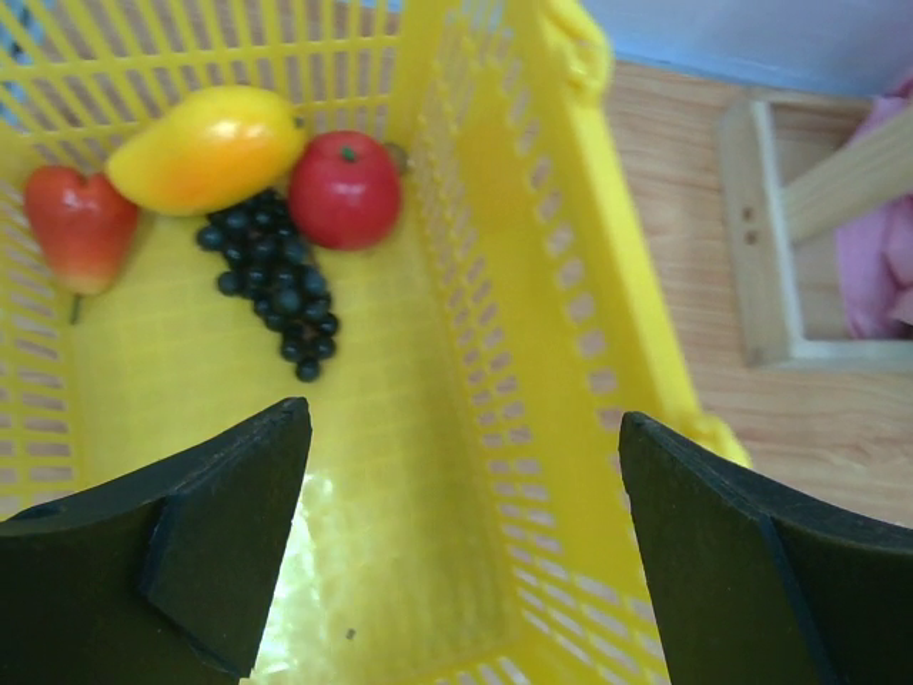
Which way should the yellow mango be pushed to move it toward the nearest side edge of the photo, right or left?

Left

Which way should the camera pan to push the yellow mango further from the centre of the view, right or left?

Right

